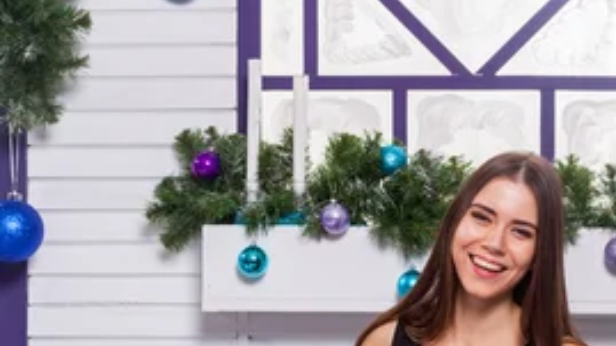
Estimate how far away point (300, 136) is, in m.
4.11
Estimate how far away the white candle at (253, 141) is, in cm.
412.1
